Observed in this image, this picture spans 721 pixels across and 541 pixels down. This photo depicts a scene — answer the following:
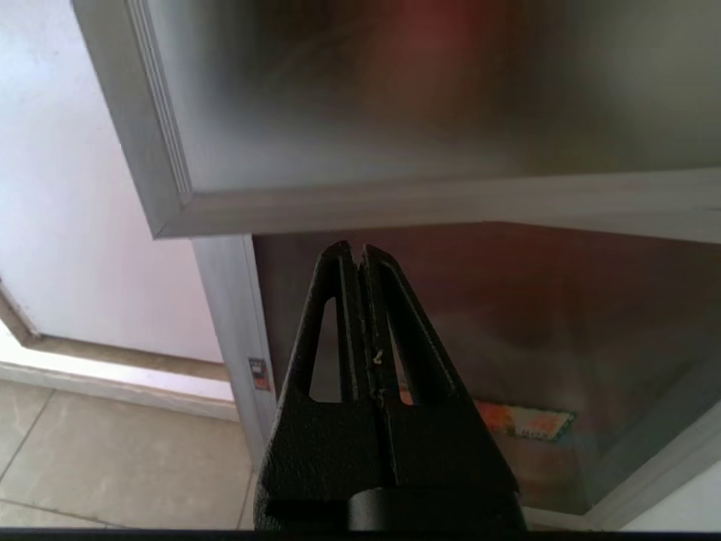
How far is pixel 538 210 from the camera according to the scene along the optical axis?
1.087 feet

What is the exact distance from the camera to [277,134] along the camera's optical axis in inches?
10.61

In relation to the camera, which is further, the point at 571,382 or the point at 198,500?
the point at 198,500

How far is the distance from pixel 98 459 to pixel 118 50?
119.6cm

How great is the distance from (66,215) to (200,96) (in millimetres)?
728

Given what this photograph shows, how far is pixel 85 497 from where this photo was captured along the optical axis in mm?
1070

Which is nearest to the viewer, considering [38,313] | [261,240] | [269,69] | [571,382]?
[269,69]

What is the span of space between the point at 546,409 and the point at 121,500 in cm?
96.0

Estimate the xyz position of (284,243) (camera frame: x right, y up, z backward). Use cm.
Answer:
(-8.0, 2.9, -50.4)

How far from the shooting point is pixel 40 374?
3.969 ft

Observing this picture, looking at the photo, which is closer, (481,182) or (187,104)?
(187,104)

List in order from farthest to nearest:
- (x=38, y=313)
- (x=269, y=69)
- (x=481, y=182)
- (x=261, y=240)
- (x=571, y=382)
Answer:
(x=38, y=313) → (x=571, y=382) → (x=261, y=240) → (x=481, y=182) → (x=269, y=69)

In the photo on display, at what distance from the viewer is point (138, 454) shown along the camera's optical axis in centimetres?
114.9

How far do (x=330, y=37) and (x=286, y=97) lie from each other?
3.8 centimetres

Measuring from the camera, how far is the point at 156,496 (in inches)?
42.79

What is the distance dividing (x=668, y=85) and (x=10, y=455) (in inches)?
56.71

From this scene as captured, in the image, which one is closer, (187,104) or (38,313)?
(187,104)

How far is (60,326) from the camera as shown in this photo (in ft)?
3.589

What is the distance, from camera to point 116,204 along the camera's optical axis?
78.9 cm

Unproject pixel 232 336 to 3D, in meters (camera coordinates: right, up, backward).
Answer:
(-0.172, -0.088, -0.639)

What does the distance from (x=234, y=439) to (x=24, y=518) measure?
0.498 meters

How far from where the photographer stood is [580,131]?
0.972 feet

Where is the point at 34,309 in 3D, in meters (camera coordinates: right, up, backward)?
(-0.757, -0.090, -1.060)
